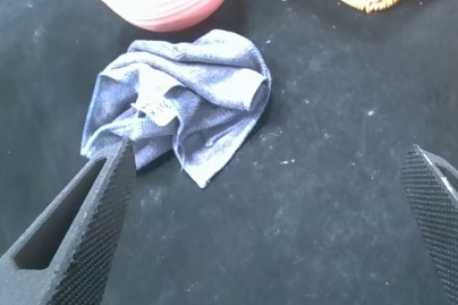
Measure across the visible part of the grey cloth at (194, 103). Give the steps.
Physical size ≈ 13.5 cm
Edges: (97, 79), (257, 120)
Apparent size = √((257 − 97)² + (120 − 79)²) = 165 px
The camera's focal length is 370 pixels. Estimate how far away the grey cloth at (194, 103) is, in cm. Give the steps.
Depth = focal length × physical size ÷ apparent size = 370 × 13.5 ÷ 165 = 30.3 cm
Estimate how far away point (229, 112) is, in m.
0.300
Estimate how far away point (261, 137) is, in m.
0.301
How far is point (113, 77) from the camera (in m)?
0.288
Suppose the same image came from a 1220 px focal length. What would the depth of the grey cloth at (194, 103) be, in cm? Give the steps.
Depth = focal length × physical size ÷ apparent size = 1220 × 13.5 ÷ 165 = 99.8 cm
